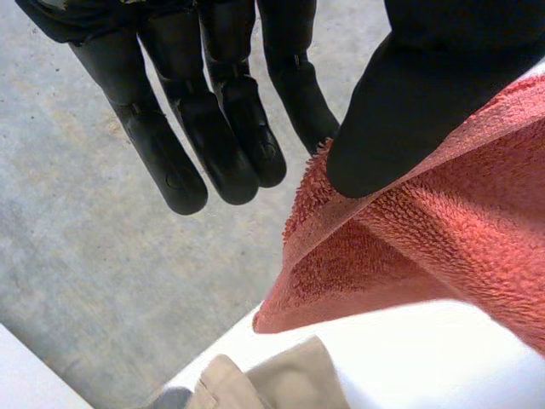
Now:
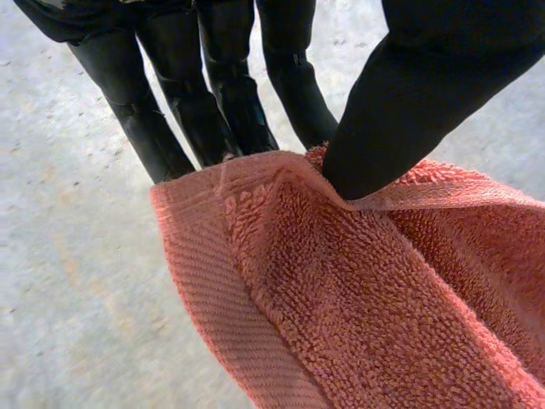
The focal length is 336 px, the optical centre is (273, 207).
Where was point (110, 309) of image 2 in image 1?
[47, 111]
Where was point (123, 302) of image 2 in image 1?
[62, 101]
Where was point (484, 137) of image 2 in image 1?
out of view
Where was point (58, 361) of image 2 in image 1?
[0, 173]
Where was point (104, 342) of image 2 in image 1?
[51, 149]
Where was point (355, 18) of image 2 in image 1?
out of view
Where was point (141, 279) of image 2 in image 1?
[78, 73]
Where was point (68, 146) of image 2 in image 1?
out of view
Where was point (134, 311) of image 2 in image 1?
[78, 112]
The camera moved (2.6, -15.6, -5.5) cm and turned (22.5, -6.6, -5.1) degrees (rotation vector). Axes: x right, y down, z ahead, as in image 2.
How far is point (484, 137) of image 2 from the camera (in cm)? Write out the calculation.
Match in image 1: out of view, so can't triangulate
Estimated depth ≈ 93.4 cm
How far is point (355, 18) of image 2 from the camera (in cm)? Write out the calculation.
Match in image 1: out of view, so can't triangulate
Estimated depth ≈ 96.6 cm
